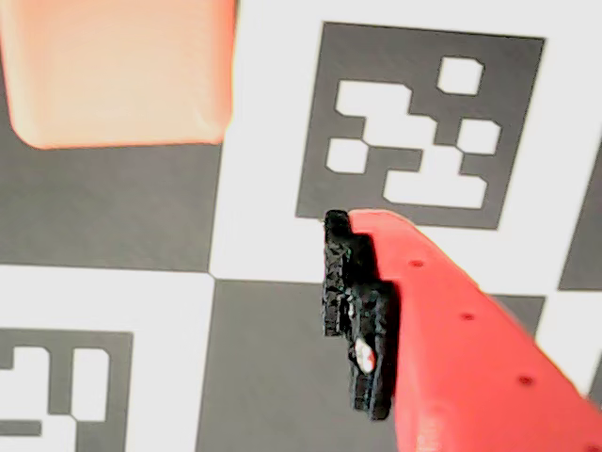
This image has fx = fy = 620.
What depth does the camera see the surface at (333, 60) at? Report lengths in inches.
3.3 inches.
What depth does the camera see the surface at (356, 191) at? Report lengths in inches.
3.7 inches.
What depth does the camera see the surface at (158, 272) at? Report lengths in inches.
3.7 inches.
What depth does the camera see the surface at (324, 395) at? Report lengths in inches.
4.3 inches.
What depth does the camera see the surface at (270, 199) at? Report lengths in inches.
3.6 inches.
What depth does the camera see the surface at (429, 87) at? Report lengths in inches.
3.4 inches.
